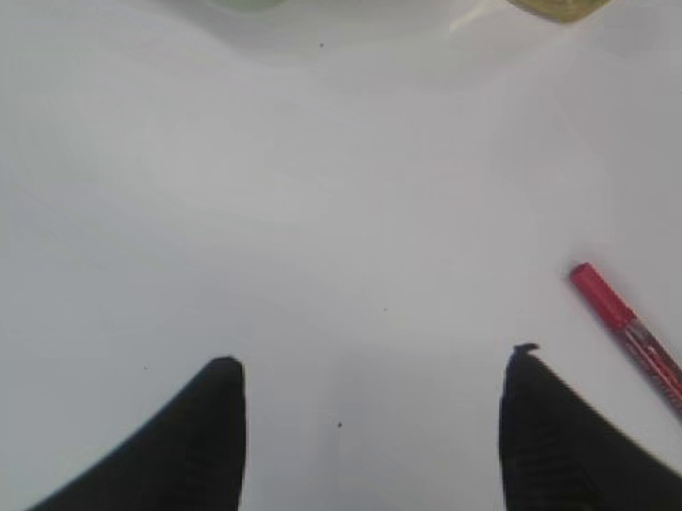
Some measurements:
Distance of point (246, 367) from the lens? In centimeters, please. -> 31 centimeters
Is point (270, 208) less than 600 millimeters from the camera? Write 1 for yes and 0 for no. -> 1
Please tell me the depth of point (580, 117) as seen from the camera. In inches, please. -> 13 inches
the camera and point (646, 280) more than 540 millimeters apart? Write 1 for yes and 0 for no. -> 0
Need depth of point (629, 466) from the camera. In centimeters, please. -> 8 centimeters
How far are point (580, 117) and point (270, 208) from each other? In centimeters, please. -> 16 centimeters
